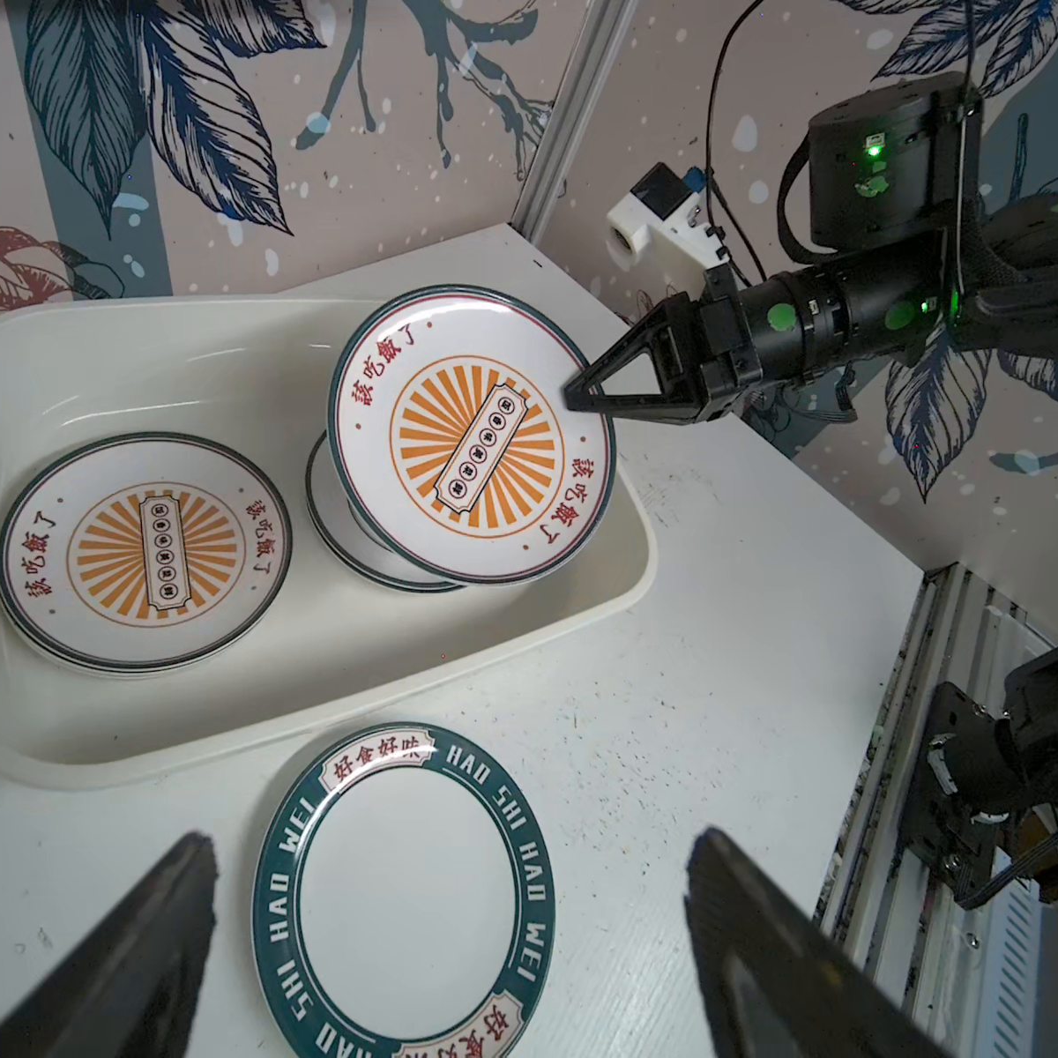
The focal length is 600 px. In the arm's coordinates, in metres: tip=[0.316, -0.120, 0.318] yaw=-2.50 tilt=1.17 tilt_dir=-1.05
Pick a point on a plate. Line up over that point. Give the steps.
Plate: at (403, 883)
Where the gripper would land: (295, 991)
Offset right in the picture ≈ 0.058 m
Offset up in the picture ≈ 0.049 m
Picture right, in the arm's axes = (cos(yaw), sin(yaw)) = (cos(-2.50), sin(-2.50)) = (-0.801, -0.598)
Picture up, in the arm's axes = (-sin(yaw), cos(yaw)) = (0.598, -0.801)
Move = offset right · picture right + offset up · picture up = 0.058 · (-0.801, -0.598) + 0.049 · (0.598, -0.801) = (-0.017, -0.074) m
New position = tip + move = (0.316, -0.120) + (-0.017, -0.074) = (0.299, -0.194) m
Distance to move = √((-0.017)² + (-0.074)²) = 0.076 m
Lined up to begin with (within 0.02 m)? 0.076 ≥ 0.02, so no
